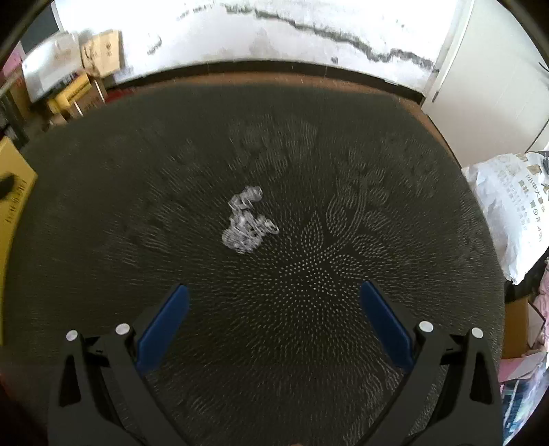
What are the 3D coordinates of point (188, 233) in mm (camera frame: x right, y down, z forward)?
(-62, 6, 142)

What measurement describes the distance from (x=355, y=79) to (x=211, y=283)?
61.59 inches

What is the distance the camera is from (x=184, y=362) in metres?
0.10

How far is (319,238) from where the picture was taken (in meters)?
0.14

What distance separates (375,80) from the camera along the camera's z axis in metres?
1.10

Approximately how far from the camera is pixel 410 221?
0.16 metres

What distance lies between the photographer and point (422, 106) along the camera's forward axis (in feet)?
3.70

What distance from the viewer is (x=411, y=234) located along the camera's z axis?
0.15 meters

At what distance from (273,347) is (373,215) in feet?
0.40

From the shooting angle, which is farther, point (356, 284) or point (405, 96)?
point (405, 96)

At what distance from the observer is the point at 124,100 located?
24.0 centimetres

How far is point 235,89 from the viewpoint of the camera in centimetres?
23.7

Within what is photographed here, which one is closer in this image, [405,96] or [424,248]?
[424,248]

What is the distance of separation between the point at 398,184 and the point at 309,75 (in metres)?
1.37

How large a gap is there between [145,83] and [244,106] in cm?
157.5

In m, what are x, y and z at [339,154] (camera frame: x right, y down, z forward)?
(0.060, -0.067, 0.185)
